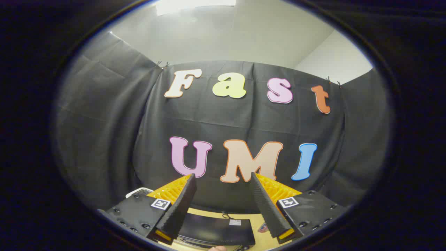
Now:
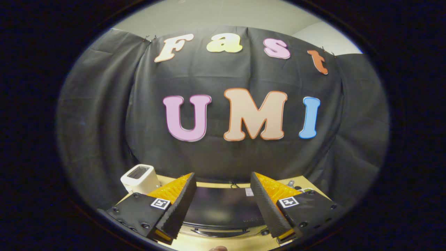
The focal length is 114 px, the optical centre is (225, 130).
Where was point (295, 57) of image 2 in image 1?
[297, 99]
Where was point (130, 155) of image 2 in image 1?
[135, 177]
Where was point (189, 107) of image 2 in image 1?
[192, 150]
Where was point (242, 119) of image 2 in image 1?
[238, 166]
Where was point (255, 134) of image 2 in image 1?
[249, 178]
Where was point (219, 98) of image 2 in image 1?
[219, 146]
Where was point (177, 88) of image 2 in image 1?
[183, 130]
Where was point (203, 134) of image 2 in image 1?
[203, 173]
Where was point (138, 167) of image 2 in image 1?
[141, 189]
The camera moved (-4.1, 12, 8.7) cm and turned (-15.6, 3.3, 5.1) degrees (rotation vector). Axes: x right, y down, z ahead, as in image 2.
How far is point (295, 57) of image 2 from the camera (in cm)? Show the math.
In image 1: (297, 99)
Lens distortion: too large to triangulate
Estimated depth ~ 52.2 cm
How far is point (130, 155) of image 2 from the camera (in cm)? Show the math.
In image 1: (135, 177)
Lens distortion: too large to triangulate
Estimated depth ~ 62.8 cm
